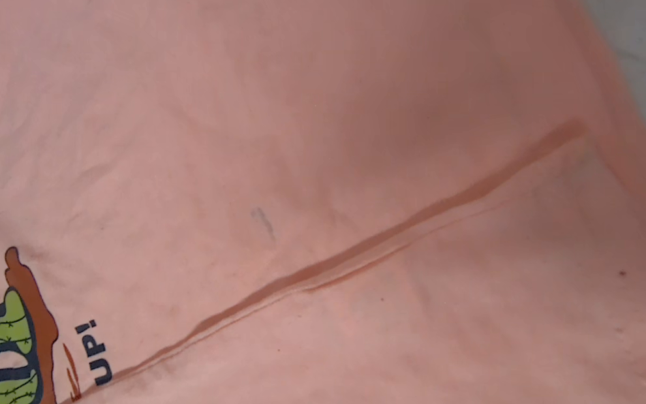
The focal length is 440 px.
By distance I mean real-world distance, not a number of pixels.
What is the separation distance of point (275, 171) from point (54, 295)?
0.149 meters

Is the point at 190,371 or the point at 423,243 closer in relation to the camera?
the point at 423,243

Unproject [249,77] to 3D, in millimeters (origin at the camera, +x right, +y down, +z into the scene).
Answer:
(-30, -46, 176)

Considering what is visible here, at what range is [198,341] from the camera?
19.0 centimetres

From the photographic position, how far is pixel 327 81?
0.540 ft

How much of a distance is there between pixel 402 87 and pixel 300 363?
10.5 cm

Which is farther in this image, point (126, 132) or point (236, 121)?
point (126, 132)

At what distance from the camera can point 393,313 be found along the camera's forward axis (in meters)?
0.159

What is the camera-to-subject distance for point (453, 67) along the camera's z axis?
0.489ft

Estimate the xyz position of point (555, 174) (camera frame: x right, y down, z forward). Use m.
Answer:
(0.070, -0.007, 0.140)

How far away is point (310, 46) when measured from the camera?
0.166 m

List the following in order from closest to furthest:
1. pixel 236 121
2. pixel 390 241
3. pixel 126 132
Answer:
pixel 390 241
pixel 236 121
pixel 126 132

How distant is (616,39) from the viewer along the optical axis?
0.134m

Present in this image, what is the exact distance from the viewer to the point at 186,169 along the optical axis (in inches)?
7.47

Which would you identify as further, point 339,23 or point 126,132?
point 126,132

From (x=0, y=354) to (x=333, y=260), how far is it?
0.734 feet

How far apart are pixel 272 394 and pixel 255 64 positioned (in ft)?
0.412

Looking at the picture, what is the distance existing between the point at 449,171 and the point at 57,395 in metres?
0.232

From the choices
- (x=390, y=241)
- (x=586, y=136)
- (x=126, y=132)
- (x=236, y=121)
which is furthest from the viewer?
(x=126, y=132)

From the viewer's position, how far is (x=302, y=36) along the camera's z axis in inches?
6.59

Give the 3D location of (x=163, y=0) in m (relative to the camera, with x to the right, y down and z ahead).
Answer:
(-0.069, -0.080, 0.190)

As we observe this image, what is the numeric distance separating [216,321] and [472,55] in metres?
0.137

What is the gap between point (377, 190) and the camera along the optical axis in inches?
6.28
